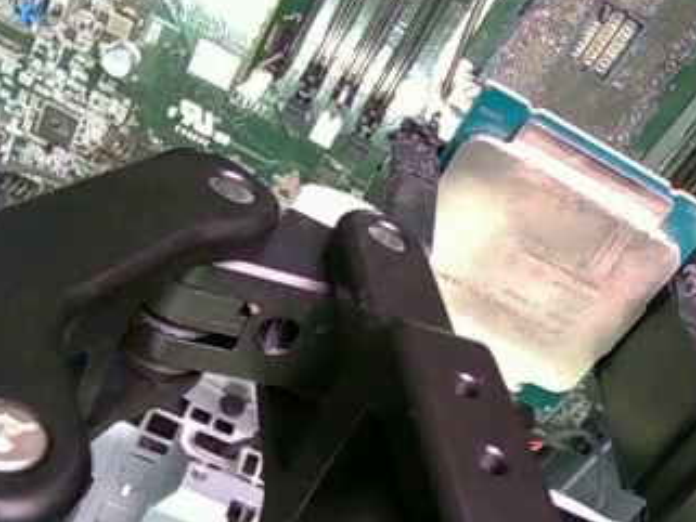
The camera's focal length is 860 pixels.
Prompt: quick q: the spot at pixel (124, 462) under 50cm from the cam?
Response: Yes.

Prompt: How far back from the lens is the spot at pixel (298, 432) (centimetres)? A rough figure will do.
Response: 11cm.

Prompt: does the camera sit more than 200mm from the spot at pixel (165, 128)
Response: Yes.

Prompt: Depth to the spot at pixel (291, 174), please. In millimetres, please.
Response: 287mm.

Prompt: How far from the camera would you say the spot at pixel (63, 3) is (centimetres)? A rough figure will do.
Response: 26cm.

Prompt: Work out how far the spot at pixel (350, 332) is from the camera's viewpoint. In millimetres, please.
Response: 99mm.

